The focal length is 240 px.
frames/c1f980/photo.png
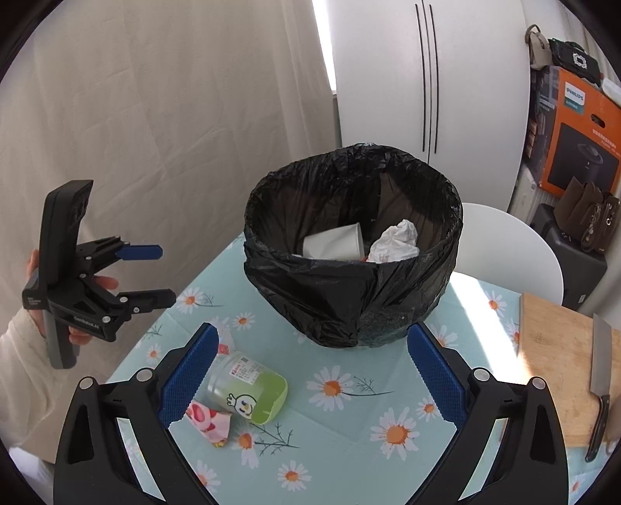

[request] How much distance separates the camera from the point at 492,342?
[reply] 26.0 centimetres
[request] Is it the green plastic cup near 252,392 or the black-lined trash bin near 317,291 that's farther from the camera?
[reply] The green plastic cup
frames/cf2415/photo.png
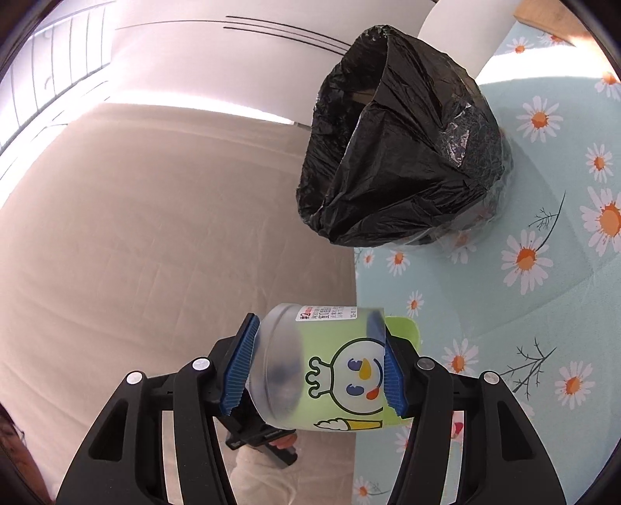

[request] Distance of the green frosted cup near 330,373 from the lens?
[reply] 9.4 centimetres
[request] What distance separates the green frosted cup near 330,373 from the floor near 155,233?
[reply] 72.6 centimetres
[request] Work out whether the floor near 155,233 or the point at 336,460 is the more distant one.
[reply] The floor near 155,233
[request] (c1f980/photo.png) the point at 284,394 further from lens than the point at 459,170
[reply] No
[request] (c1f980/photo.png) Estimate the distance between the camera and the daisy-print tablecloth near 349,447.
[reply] 21.1 centimetres
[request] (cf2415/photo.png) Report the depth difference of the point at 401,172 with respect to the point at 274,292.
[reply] -51.9 centimetres
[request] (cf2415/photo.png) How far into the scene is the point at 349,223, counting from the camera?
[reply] 16.9 centimetres
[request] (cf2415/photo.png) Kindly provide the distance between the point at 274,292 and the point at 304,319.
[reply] 56.7 centimetres
